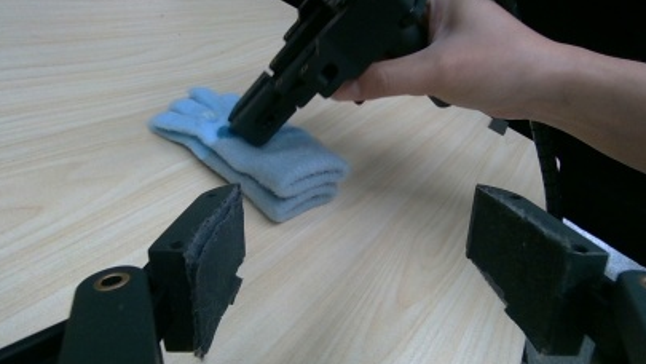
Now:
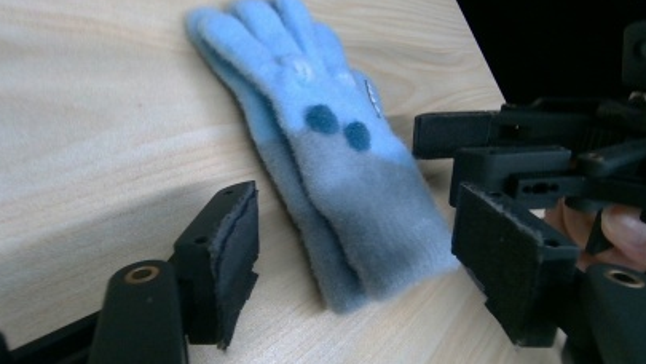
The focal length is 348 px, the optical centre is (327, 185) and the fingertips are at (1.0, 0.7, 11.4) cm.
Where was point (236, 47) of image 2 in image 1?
[172, 121]
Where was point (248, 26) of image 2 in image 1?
[178, 111]
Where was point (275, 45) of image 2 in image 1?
[194, 112]
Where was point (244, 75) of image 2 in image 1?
[181, 132]
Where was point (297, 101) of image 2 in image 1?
[211, 127]
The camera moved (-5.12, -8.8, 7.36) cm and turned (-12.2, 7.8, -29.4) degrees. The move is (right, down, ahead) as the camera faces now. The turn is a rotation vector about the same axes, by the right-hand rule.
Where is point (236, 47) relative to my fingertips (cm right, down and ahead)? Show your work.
Match in image 1: (172, 121)
Lens distortion: small
With the camera's turn undone = (172, 121) rotated by (12.2, -7.8, 29.4) degrees = (178, -59)
Shift in y = -59 - 47 = -106 px
Pixels from centre = -59 - 185 = -244 px
Depth = (focal length × move down - pixels from centre × move ahead) / shift = (348 × (-8.8) - (-244) × 7.36) / (-106) = (-3062.4 - (-1795.84)) / (-106) = -1266.56 / (-106) = 11.9 cm
Right of the camera = (x - centre x) × depth / focal length = (236 - 327) × 11.9 / 348 = -3.1 cm
Down from the camera = (y - centre y) × depth / focal length = (47 - 185) × 11.9 / 348 = -4.7 cm
From the fingertips = (right, down, depth) - fingertips = (-3.1, -4.7, 11.9) - (1.0, 0.7, 11.4) = (-4.1, -5.4, 0.5) cm
Would the fingertips close on that exact spot? no
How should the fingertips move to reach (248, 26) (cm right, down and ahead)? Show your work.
Match in image 1: (178, 111)
Lens distortion: small
With the camera's turn undone = (178, 111) rotated by (12.2, -7.8, 29.4) degrees = (189, -66)
Shift in y = -66 - 26 = -92 px
Pixels from centre = -66 - 185 = -251 px
Depth = (focal length × move down - pixels from centre × move ahead) / shift = (348 × (-8.8) - (-251) × 7.36) / (-92) = (-3062.4 - (-1847.36)) / (-92) = -1215.04 / (-92) = 13.2 cm
Right of the camera = (x - centre x) × depth / focal length = (248 - 327) × 13.2 / 348 = -3.0 cm
Down from the camera = (y - centre y) × depth / focal length = (26 - 185) × 13.2 / 348 = -6.0 cm
From the fingertips = (right, down, depth) - fingertips = (-3.0, -6.0, 13.2) - (1.0, 0.7, 11.4) = (-4.0, -6.7, 1.8) cm
Would the fingertips close on that exact spot? no
